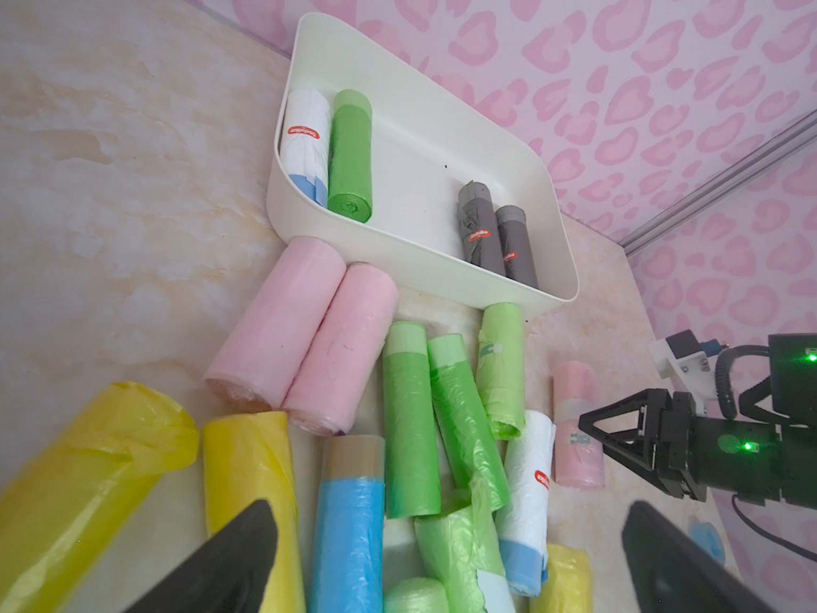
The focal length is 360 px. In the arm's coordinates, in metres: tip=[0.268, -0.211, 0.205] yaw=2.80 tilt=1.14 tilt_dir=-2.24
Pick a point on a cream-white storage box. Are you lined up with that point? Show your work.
Cream-white storage box: at (418, 260)
Spot straight below the gripper: (274, 544)
Gap right in the picture ~ 0.059 m
Gap up in the picture ~ 0.209 m
Picture right, in the arm's axes = (cos(yaw), sin(yaw)) = (cos(2.80), sin(2.80)) = (-0.942, 0.335)
Picture up, in the arm's axes = (-sin(yaw), cos(yaw)) = (-0.335, -0.942)
Move = gap right * picture right + gap up * picture up = 0.059 * (-0.942, 0.335) + 0.209 * (-0.335, -0.942) = (-0.126, -0.177) m
Goal = tip + move = (0.268, -0.211) + (-0.126, -0.177) = (0.142, -0.388) m
Distance to move = sqrt((-0.126)**2 + (-0.177)**2) = 0.217 m
Lined up (within 0.02 m)? 0.217 >= 0.02, so no
